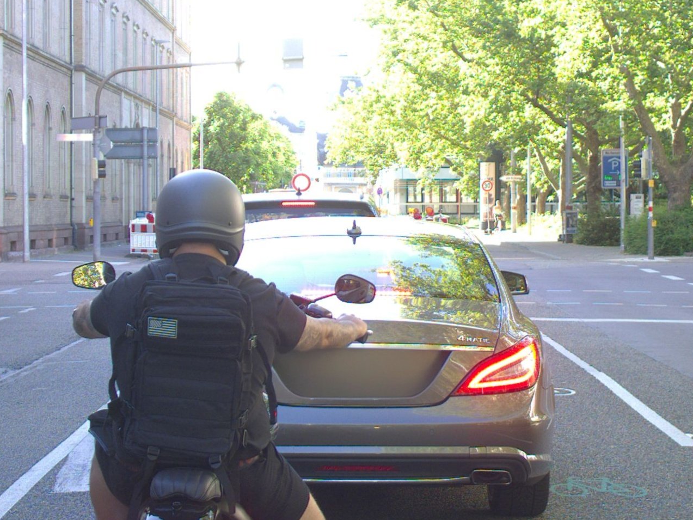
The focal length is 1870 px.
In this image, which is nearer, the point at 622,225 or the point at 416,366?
the point at 416,366

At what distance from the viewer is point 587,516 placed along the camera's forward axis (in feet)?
30.2

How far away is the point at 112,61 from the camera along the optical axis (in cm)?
6403

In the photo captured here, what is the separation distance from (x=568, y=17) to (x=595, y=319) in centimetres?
3537

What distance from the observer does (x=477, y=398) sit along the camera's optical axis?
799 cm

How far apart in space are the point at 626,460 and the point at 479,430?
3.36 metres

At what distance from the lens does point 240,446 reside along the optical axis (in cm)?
498

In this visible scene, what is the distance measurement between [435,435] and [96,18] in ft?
178

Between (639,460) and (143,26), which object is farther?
(143,26)

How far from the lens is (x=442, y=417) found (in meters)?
7.93

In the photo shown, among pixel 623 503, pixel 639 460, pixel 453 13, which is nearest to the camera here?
pixel 623 503

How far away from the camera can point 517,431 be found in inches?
313

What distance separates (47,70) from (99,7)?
781 cm

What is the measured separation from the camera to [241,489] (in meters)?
5.04

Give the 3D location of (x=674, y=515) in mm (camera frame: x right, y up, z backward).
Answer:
(1616, -1249, -9195)

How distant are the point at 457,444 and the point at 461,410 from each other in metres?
0.14

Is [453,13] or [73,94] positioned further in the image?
[453,13]

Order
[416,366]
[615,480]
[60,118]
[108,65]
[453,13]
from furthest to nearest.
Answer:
[453,13]
[108,65]
[60,118]
[615,480]
[416,366]

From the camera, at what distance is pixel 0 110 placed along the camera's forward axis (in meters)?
48.3

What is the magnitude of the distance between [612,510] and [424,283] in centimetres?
163

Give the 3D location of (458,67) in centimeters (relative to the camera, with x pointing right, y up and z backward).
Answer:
(462, 789, -7703)

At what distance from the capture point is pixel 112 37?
64.1 metres

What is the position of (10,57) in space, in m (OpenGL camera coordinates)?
(-8.68, 5.20, -48.26)
